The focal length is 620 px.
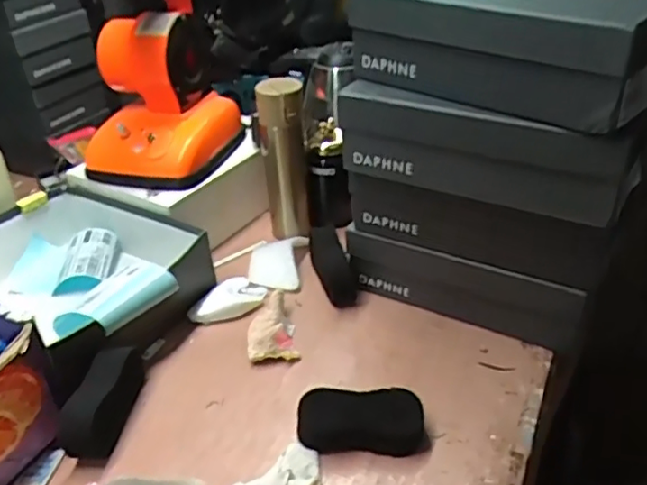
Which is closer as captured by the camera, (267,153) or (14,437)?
(14,437)

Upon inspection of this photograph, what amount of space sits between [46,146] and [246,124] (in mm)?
360

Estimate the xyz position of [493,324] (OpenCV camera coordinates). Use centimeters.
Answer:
(20.3, 9.7, 74.4)

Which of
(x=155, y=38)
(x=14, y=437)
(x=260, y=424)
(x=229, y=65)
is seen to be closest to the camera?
(x=14, y=437)

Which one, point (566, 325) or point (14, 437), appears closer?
point (14, 437)

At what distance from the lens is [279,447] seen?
64.1 centimetres

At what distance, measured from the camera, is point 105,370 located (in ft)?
2.162

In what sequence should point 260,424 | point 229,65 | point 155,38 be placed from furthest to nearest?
point 229,65
point 155,38
point 260,424

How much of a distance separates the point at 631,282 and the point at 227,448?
696mm

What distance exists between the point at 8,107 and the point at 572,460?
46.87 inches

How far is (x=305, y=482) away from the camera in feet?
1.908

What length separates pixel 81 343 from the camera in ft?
2.160

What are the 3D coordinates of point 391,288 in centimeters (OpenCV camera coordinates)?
(8.7, 5.9, 79.8)

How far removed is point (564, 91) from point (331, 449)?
1.314 feet

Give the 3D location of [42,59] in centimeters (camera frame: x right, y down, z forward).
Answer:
(-48.3, -31.4, 107.3)

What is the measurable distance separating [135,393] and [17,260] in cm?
33.3

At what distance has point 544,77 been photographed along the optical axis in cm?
54.9

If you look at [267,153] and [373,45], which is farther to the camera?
[267,153]

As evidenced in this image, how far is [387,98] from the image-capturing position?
64.1 cm

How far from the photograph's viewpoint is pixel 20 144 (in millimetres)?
1084

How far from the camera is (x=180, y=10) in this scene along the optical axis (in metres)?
0.865

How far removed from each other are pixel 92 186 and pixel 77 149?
16.8cm

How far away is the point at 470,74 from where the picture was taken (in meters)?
0.603
